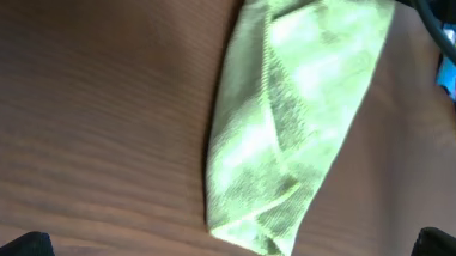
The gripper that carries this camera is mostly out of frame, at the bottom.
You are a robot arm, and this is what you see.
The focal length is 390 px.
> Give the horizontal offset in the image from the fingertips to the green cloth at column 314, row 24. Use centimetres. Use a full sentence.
Seen from the wrist camera, the green cloth at column 314, row 24 is offset from the fingertips by 6.8 centimetres to the right.
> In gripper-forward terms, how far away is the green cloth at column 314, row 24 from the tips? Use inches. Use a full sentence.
In the gripper's forward direction, the gap from the tips to the green cloth at column 314, row 24 measures 9.0 inches.
